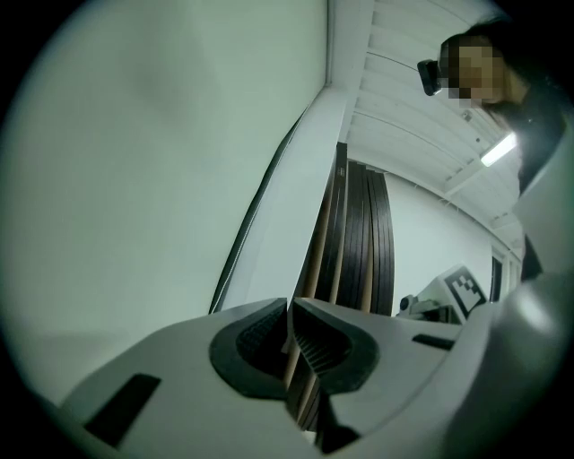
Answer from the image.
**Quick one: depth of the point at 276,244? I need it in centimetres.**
approximately 52.0 centimetres

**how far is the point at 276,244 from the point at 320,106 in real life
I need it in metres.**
approximately 1.011 metres

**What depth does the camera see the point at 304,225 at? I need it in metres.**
approximately 0.531 metres

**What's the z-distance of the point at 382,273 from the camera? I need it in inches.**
approximately 23.7 inches

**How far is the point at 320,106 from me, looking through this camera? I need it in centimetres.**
approximately 75.2 centimetres

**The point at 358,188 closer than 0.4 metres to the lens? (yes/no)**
no

